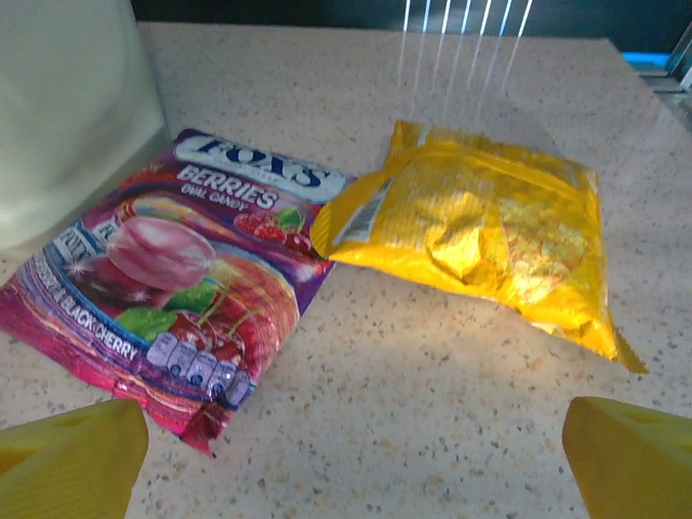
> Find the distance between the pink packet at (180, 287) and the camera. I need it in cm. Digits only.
16.5
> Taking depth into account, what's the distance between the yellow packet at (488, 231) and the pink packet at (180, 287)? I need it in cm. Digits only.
12.5
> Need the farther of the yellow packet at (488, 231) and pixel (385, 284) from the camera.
pixel (385, 284)
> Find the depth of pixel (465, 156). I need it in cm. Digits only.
19.8
